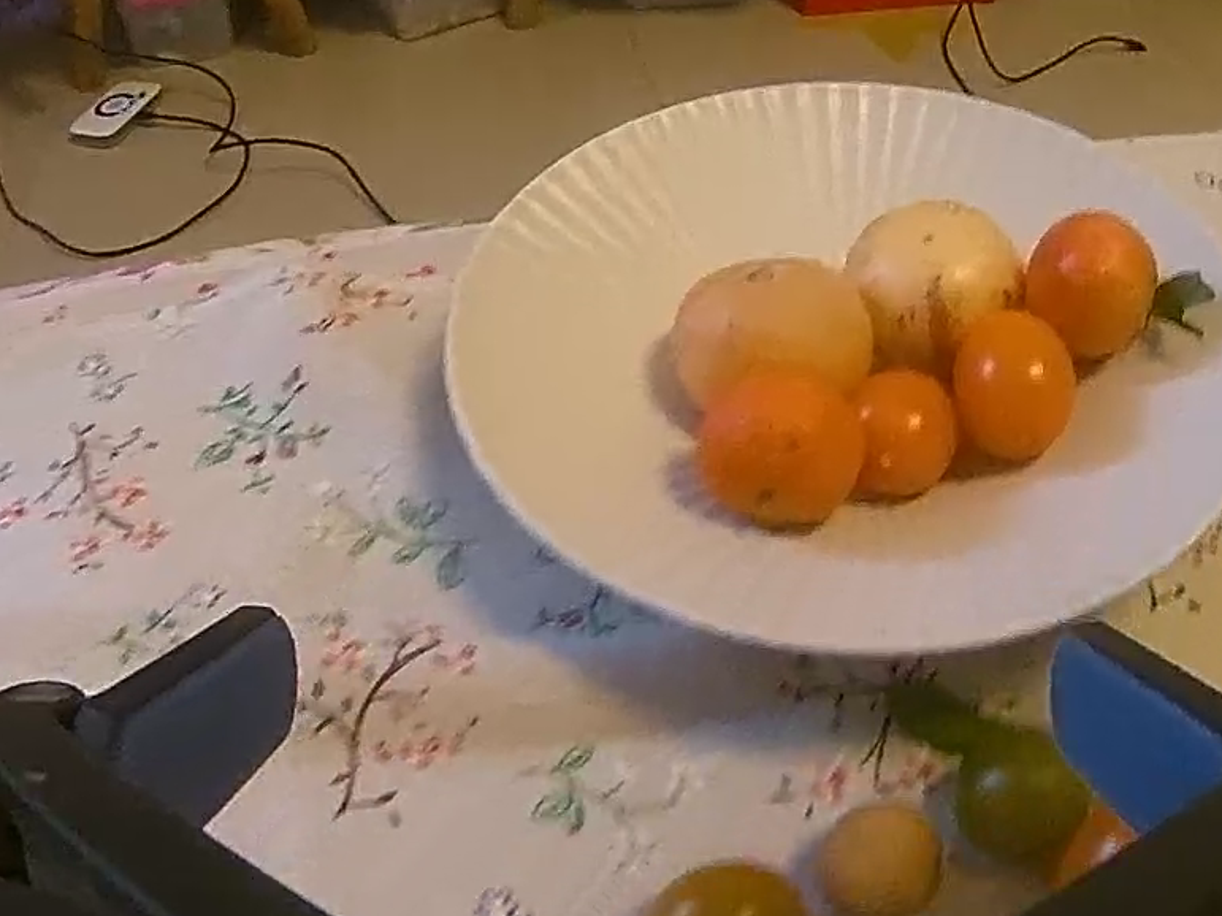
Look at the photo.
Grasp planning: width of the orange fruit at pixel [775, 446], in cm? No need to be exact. 4 cm
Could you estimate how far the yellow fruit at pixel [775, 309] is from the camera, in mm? 288 mm
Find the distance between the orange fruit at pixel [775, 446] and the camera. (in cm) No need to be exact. 26 cm
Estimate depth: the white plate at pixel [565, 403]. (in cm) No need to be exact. 29 cm
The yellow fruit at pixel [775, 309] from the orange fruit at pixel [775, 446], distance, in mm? 44 mm
